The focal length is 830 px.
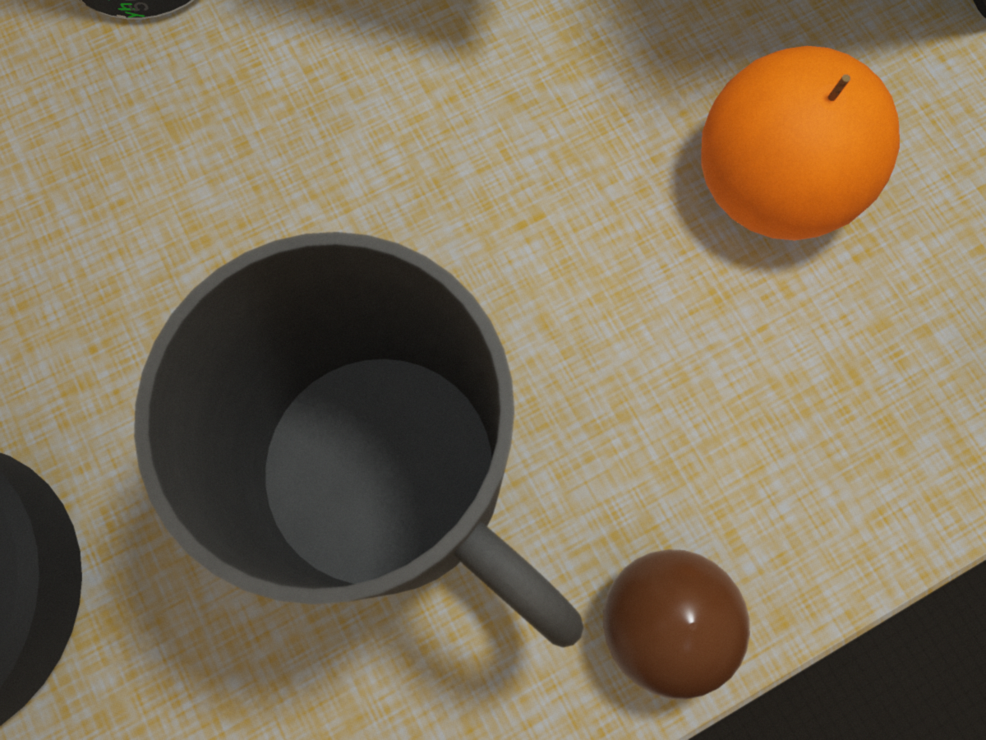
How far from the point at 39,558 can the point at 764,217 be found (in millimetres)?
245

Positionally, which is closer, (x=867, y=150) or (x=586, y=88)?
(x=867, y=150)

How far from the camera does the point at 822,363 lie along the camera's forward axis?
29.2 cm

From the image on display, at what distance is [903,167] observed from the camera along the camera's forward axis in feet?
1.021

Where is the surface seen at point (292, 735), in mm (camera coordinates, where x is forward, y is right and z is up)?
(259, -63, -114)

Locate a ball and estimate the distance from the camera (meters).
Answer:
(676, 624), 0.229 meters

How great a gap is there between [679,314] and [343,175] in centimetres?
13.2

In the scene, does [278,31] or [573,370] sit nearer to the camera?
[573,370]

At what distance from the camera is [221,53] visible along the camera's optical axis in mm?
318

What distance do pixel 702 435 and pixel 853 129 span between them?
107mm

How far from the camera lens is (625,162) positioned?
31.0cm

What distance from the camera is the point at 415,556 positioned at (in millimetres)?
269

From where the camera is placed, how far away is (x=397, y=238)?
301 millimetres

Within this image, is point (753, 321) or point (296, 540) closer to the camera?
point (296, 540)

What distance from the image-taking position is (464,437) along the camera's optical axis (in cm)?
27.9

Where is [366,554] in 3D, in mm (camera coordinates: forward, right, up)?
(269, -41, -60)

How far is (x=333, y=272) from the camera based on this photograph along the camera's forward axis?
0.204 meters

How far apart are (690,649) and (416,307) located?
119 mm
